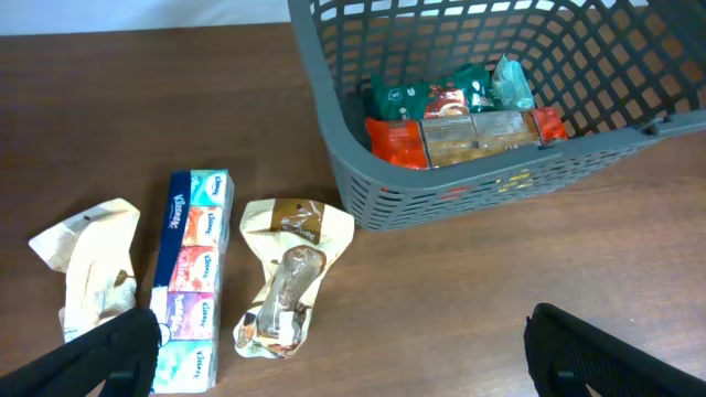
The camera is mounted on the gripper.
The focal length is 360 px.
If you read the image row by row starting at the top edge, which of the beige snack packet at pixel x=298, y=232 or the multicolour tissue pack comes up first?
the beige snack packet

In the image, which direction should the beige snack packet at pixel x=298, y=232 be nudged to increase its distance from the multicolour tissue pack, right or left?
right

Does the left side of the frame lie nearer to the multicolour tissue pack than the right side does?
yes

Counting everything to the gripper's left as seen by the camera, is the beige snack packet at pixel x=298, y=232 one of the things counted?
yes

